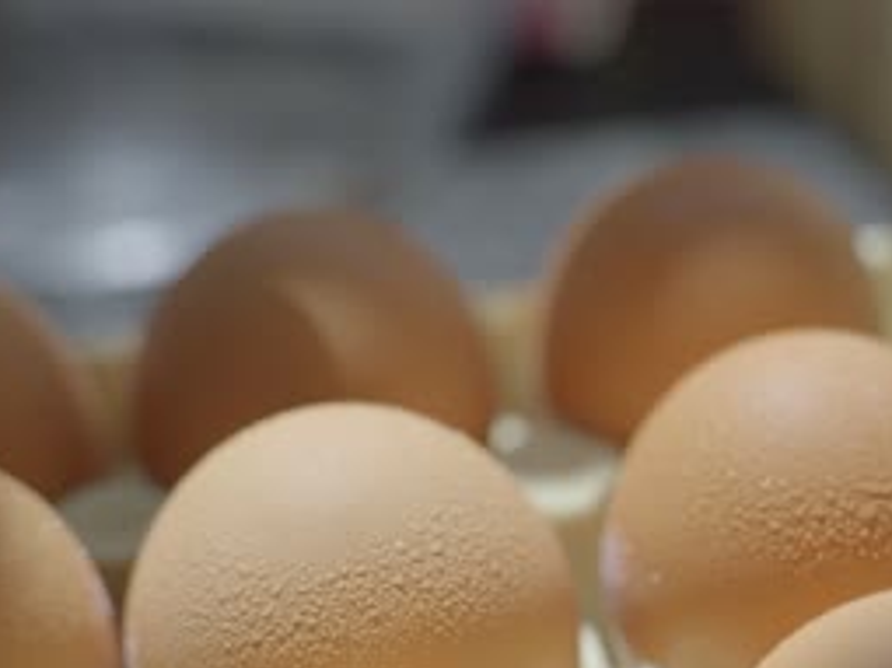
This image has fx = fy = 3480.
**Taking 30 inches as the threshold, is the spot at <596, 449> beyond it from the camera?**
no

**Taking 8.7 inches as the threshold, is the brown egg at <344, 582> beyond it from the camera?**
yes

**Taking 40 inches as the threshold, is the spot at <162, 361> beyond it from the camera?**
no

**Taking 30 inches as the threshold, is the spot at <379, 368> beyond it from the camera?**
no

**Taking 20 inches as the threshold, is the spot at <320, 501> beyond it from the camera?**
no

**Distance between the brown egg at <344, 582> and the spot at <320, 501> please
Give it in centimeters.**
around 0.9 centimeters

